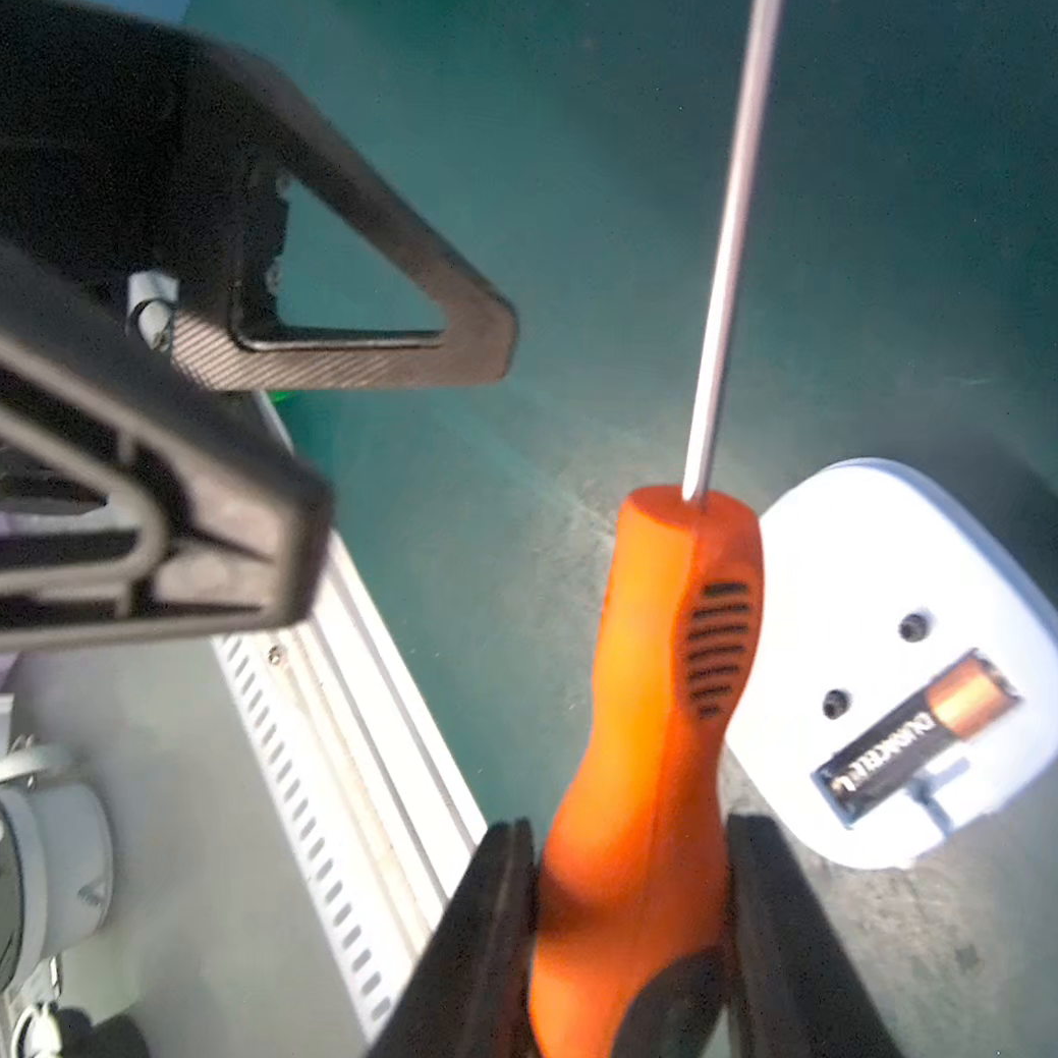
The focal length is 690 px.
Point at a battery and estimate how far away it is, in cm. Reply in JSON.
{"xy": [919, 735], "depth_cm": 18.0}
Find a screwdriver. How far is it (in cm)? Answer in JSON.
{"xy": [652, 726], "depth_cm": 7.6}
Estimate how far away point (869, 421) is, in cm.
22.6
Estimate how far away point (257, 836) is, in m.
0.384
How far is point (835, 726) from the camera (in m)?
0.190
